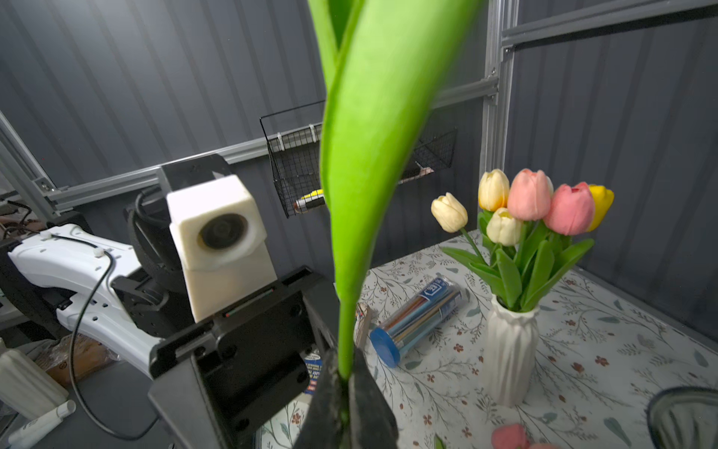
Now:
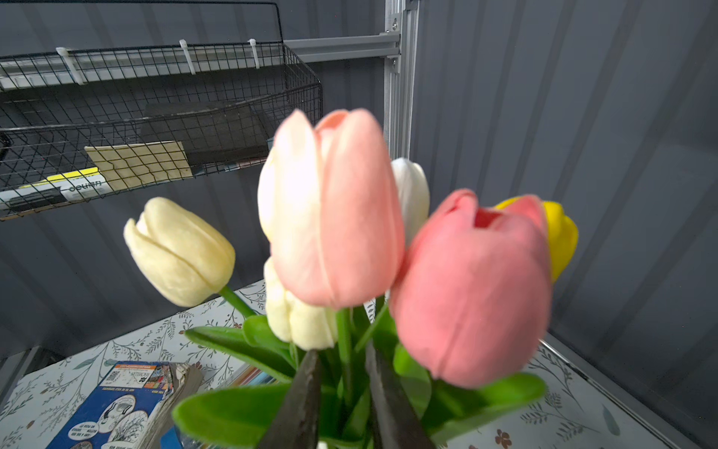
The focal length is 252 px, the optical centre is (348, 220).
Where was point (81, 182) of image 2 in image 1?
hidden
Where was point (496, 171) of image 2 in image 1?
[586, 173]
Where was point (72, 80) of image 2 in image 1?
[311, 139]
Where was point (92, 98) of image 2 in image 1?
[316, 147]
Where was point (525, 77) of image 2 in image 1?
[608, 106]
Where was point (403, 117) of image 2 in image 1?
[499, 136]
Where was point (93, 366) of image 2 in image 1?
hidden
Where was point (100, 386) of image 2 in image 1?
hidden
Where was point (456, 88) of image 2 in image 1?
[548, 114]
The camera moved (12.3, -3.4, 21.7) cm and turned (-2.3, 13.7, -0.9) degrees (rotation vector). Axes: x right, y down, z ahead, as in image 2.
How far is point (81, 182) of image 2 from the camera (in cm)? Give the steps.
Same point in image 1: hidden, so can't triangulate
Depth ≈ 25.5 cm
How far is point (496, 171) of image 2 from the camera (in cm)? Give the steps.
Same point in image 1: (586, 173)
Lens distortion: small
With the camera's turn undone = (586, 173) rotated by (2.3, -13.7, 0.9) degrees = (493, 174)
Shift in x = 493 - 496 = -3 px, too small to triangulate
Depth ≈ 38.2 cm
